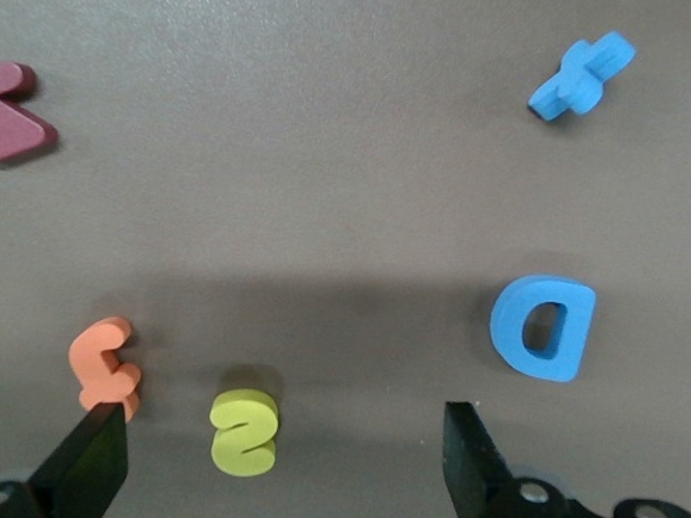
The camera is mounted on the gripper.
How much should the claw move across and up or down to aim at the small blue foam letter near [558, 362]? Roughly is fine. Tell me briefly. Answer: It needs 8 cm to the right and 1 cm up.
Estimate how far from the lens the small blue foam letter near [558, 362] is. Roughly is fine. Tell me briefly. Answer: It's 17 cm away.
